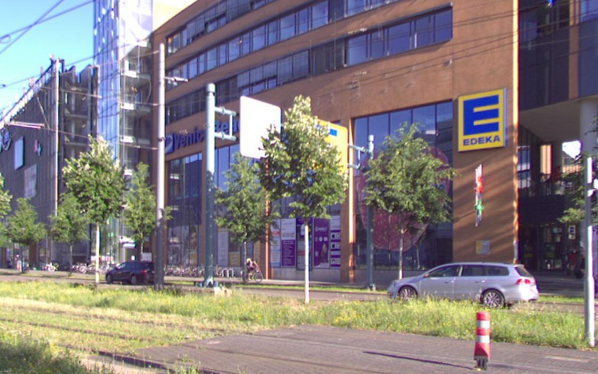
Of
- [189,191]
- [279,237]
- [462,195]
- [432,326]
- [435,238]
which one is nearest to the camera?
[432,326]

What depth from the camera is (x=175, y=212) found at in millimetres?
54142

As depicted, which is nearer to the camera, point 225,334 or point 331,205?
point 225,334

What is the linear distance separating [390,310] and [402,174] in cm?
1289

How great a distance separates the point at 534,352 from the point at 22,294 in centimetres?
2078

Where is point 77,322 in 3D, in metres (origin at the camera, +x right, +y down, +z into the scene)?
(-5.84, 3.44, 15.10)

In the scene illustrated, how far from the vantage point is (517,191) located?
33339 mm

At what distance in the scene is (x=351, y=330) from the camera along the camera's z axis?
44.6 ft

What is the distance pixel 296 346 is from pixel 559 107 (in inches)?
1168

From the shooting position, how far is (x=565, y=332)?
1176 cm

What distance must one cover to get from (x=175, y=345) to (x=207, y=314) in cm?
550

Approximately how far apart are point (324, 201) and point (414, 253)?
2004 cm

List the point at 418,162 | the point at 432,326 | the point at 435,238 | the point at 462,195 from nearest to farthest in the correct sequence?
the point at 432,326 < the point at 418,162 < the point at 462,195 < the point at 435,238

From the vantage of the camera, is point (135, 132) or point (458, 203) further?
point (135, 132)

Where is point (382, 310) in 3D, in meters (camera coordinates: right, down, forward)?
(2.14, 3.12, 15.62)

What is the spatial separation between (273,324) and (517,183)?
22.5 m

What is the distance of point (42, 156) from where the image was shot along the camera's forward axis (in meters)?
70.2

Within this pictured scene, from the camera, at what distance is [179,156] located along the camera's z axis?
53.7 m

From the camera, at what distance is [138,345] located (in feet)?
34.6

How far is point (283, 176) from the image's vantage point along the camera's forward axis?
17886mm

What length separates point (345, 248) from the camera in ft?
128

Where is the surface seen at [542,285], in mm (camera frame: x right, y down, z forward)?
(7137, 2858, 18258)

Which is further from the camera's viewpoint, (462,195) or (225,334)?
(462,195)
